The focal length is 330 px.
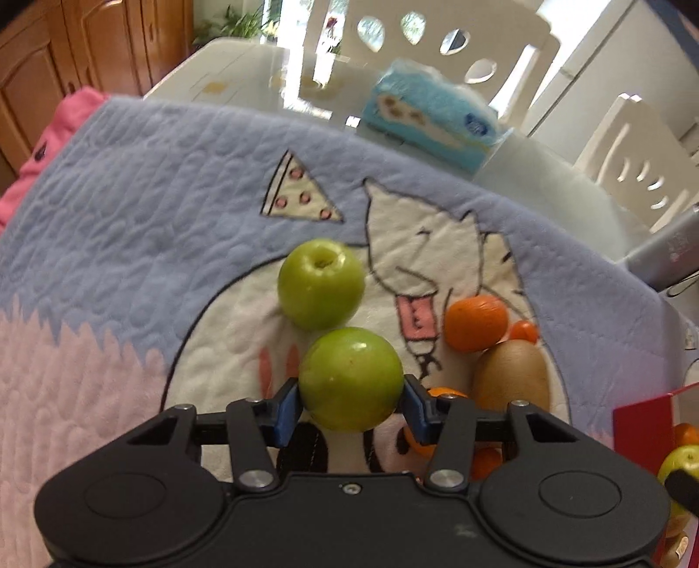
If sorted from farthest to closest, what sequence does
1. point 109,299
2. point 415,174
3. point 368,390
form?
point 415,174
point 109,299
point 368,390

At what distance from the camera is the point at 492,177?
12.08 inches

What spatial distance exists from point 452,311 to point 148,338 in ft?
0.568

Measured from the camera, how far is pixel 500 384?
15.8 centimetres

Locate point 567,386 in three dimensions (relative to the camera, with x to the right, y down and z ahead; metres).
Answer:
(0.171, 0.063, 0.210)

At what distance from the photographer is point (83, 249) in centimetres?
15.8

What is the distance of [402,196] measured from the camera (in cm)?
22.3

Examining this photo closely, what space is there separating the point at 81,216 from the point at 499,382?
0.938ft

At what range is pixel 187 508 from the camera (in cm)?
4.8

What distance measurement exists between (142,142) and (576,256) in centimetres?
38.7

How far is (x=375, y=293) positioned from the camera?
0.650ft

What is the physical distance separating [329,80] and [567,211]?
328 millimetres

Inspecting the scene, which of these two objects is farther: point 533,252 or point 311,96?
point 311,96

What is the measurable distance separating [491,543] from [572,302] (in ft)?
0.866

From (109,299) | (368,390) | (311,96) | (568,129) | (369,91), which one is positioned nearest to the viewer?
(368,390)

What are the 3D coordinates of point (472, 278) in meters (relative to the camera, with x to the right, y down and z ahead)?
(0.086, -0.020, 0.218)

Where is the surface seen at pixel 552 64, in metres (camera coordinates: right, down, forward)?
(0.311, -0.372, 0.322)

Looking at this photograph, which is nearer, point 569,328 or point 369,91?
point 569,328

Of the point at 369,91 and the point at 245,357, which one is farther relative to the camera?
the point at 369,91

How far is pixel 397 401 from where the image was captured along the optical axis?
0.425ft

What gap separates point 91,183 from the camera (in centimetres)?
17.0

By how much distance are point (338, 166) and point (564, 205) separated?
302mm

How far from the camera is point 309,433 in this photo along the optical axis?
160mm
